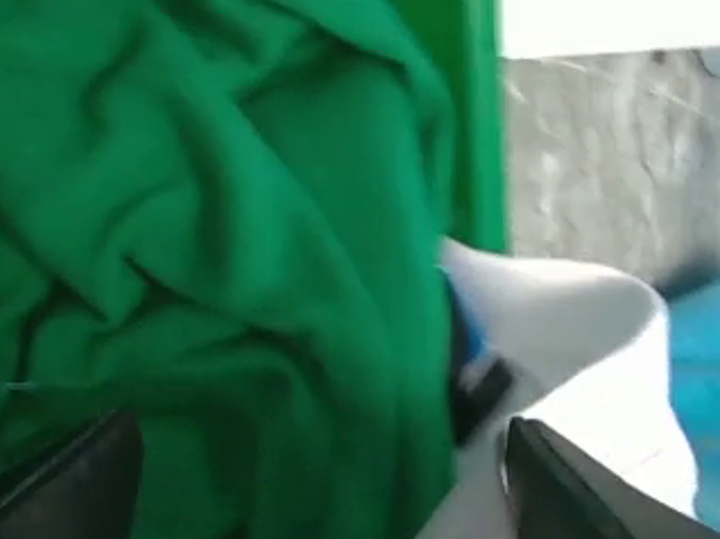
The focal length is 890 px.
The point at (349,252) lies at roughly 16.4 cm from the camera.
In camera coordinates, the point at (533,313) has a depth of 19.1 cm.
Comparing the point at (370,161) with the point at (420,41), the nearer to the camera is the point at (370,161).
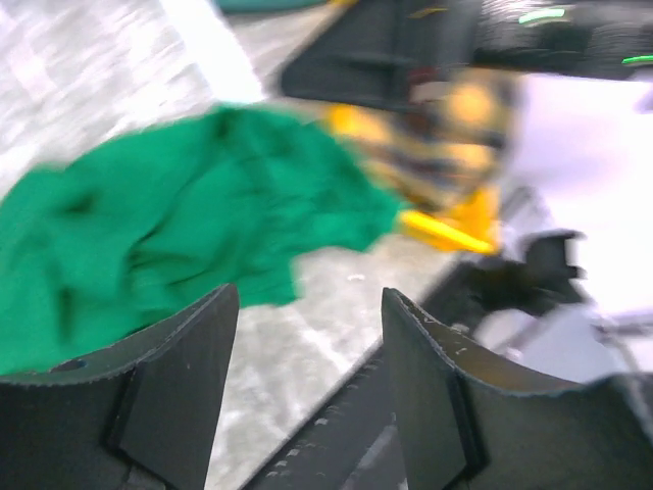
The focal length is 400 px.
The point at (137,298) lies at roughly 23.6 cm from the camera.
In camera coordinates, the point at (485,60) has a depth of 21.9 cm.
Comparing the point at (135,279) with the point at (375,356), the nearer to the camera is the point at (135,279).
